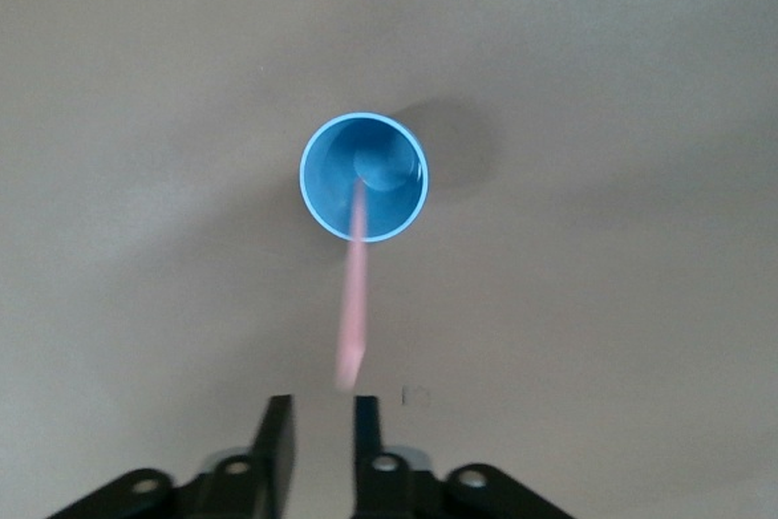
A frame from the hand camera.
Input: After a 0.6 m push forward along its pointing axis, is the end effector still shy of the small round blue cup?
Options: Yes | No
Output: No
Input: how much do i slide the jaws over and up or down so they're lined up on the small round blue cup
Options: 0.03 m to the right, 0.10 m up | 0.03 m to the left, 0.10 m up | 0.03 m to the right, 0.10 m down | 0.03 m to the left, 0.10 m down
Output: 0.03 m to the right, 0.10 m up
